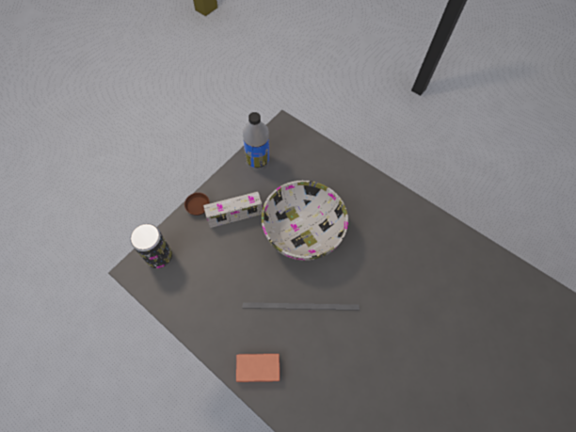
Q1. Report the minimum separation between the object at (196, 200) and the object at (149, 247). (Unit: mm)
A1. 97 mm

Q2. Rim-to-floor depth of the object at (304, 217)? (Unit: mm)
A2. 78 mm

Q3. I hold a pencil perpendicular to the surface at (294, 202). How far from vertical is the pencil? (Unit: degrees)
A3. 49 deg

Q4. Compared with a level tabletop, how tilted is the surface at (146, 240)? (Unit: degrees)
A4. 0 deg

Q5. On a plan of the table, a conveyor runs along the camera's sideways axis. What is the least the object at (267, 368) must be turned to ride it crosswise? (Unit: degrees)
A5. 85 deg

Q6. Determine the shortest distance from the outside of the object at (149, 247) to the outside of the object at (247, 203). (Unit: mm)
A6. 110 mm

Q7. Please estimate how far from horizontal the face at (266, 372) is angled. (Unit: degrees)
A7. 0 deg

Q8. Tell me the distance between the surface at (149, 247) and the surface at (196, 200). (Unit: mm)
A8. 226 mm

